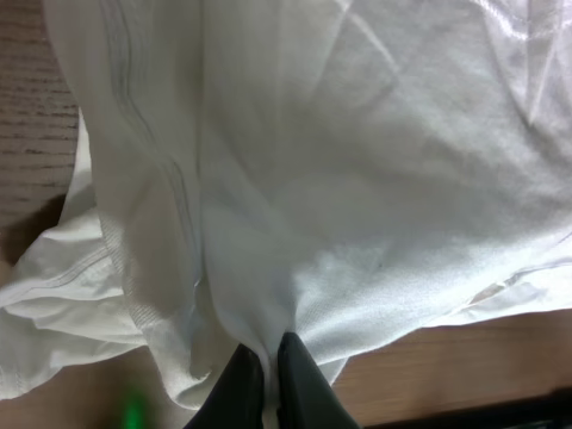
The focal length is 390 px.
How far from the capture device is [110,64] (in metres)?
0.123

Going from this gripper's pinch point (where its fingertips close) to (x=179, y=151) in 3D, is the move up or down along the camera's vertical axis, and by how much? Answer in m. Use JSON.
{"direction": "up", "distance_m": 0.057}

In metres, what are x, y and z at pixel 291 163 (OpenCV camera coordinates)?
(0.002, -0.021, 0.158)

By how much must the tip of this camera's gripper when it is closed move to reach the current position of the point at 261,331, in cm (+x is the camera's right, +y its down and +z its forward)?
(-0.2, -0.4, 0.3)

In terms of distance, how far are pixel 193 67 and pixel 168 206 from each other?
1.96 inches

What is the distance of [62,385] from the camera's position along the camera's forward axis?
20.9 cm

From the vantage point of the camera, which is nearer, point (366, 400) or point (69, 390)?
point (69, 390)

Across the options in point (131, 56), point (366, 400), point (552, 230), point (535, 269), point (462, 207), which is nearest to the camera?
point (131, 56)

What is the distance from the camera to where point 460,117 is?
0.174 metres

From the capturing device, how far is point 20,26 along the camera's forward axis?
11.4cm

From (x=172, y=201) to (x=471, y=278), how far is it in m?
0.157

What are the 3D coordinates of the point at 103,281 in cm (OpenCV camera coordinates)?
(-7.3, 2.7, 15.2)

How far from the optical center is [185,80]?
0.136m

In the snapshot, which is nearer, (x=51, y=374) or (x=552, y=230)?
(x=51, y=374)

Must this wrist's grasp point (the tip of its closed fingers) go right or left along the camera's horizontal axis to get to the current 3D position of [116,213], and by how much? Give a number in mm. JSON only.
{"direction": "left", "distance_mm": 57}

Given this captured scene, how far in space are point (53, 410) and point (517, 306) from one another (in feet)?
0.986

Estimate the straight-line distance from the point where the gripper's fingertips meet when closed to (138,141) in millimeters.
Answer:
86

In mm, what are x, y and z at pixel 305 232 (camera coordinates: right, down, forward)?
(8, 8, 164)

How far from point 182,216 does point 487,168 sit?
0.483ft

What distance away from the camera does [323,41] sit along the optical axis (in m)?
0.141

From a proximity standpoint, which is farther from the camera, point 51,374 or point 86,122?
point 51,374

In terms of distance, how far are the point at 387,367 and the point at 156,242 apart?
0.723 feet

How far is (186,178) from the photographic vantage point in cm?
14.2

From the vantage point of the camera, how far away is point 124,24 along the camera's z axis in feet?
0.394

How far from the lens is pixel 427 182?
0.183 meters

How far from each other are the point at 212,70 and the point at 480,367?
327 millimetres

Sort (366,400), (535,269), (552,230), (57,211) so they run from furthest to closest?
(366,400)
(535,269)
(552,230)
(57,211)
